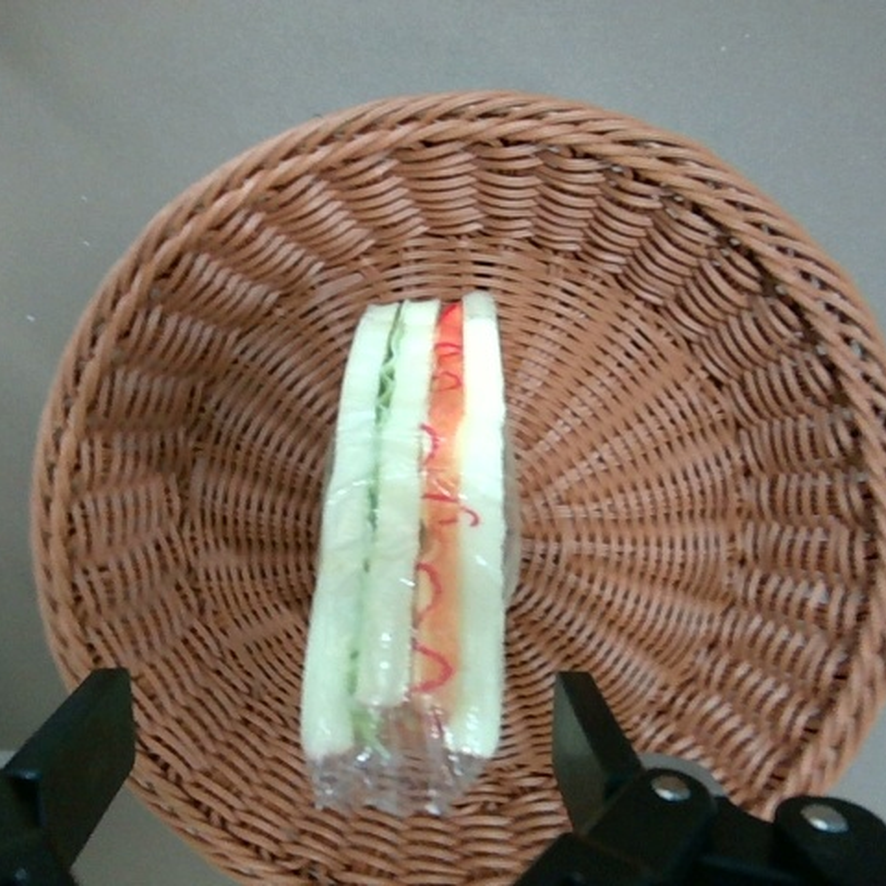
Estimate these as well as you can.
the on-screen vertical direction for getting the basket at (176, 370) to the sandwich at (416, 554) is down
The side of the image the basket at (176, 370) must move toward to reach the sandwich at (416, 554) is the right.
